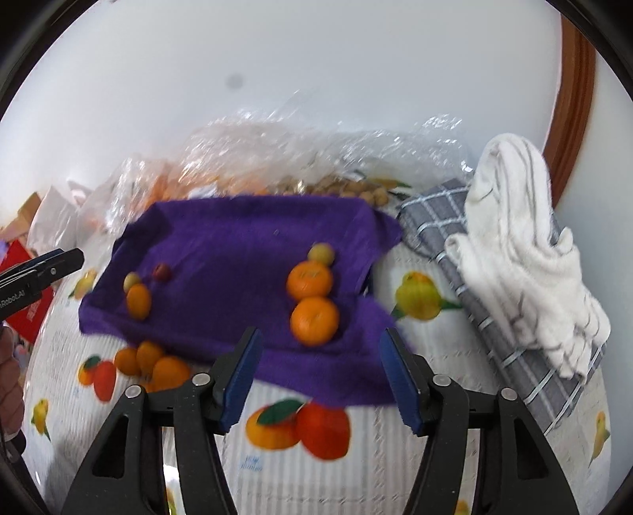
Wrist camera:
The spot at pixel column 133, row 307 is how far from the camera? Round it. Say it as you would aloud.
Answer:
Twenty centimetres
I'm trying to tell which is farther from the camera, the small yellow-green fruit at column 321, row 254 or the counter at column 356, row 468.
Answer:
The small yellow-green fruit
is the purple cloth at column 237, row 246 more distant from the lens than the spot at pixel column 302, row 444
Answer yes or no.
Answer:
Yes
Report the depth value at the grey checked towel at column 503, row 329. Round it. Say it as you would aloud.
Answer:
Seventeen centimetres
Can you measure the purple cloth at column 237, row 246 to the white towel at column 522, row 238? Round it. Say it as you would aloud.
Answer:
Thirty-one centimetres
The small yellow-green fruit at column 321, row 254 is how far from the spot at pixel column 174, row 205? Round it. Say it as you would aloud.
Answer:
Twenty-five centimetres
